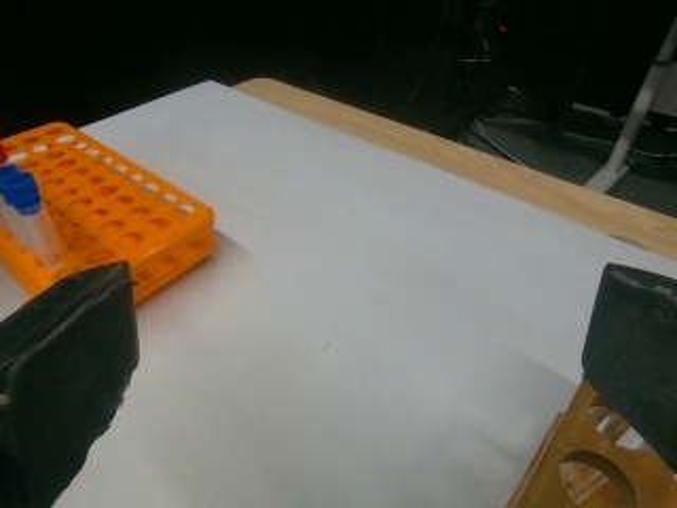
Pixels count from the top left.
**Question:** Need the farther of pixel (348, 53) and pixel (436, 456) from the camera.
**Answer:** pixel (348, 53)

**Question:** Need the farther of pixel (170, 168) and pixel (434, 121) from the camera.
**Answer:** pixel (434, 121)

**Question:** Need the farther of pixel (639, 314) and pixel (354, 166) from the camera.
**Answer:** pixel (354, 166)

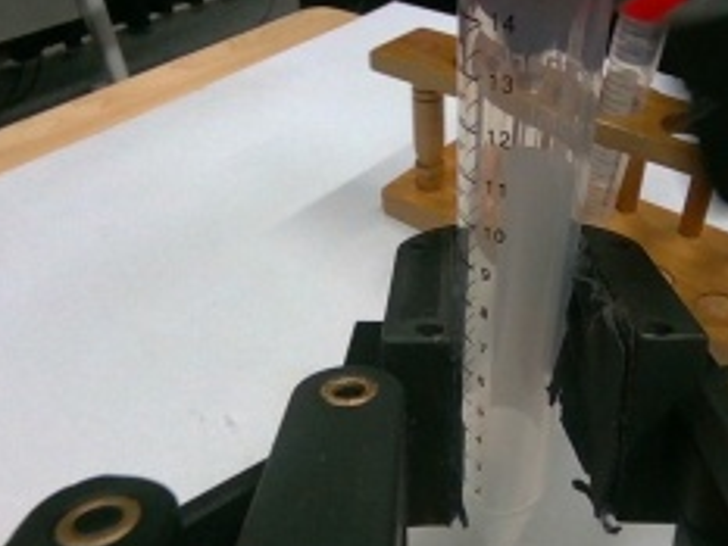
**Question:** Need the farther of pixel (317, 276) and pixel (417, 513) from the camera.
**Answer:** pixel (317, 276)

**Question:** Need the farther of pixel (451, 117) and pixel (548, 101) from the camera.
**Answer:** pixel (451, 117)

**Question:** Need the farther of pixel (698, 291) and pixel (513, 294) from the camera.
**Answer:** pixel (698, 291)

